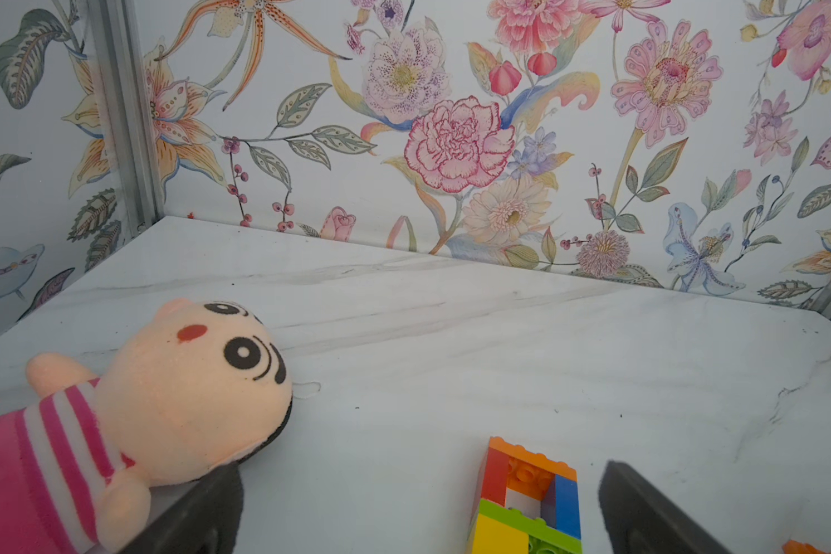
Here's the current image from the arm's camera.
<question>Find the gripper displacement, left-right and up-down in the camera view, that aligns it with the pink plush doll at pixel (28,485). No need to be exact. Write numbers in words.</question>
<answer>eighteen centimetres left / seven centimetres down</answer>
<question>Would a 2.2 centimetres advance of the TCP along its approach vector fall short of the pink plush doll at pixel (28,485)?</question>
<answer>yes</answer>
